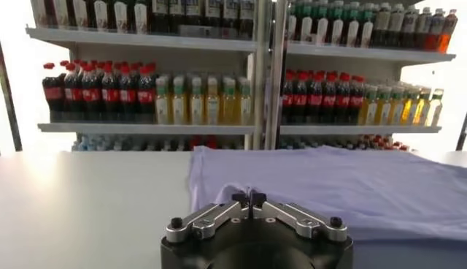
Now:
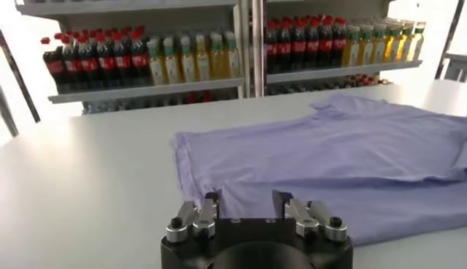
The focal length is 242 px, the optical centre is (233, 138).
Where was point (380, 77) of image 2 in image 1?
[394, 139]
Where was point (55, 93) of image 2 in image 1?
[47, 121]
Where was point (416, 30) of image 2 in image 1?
[434, 96]
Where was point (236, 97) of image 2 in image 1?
[242, 146]
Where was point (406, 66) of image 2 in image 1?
[423, 131]
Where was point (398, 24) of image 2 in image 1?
[416, 88]
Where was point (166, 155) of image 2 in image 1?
[160, 226]
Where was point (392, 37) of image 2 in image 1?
[410, 100]
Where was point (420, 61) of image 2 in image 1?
[439, 128]
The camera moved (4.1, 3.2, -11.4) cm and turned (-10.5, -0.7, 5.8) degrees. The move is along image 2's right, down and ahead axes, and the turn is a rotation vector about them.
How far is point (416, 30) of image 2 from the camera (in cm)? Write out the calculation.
In image 1: (434, 96)
Lens distortion: small
With the camera's turn undone = (434, 96) rotated by (10.5, 0.7, -5.8) degrees = (443, 25)
Parallax in x = 443 - 416 = 27 px
Pixels from centre = 443 - 233 = 210 px
Depth = (focal length * move right - pixels from centre * move ahead) / parallax = (242 * 4.1 - 210 * (-11.4)) / 27 = (992.2 - (-2394)) / 27 = 3386.2 / 27 = 125.4 cm
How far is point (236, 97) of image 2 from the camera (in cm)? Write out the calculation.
In image 1: (242, 146)
Lens distortion: small
With the camera's turn undone = (242, 146) rotated by (10.5, 0.7, -5.8) degrees = (244, 100)
Parallax in x = 244 - 236 = 8 px, too small to triangulate
Estimated depth ~ 138.1 cm
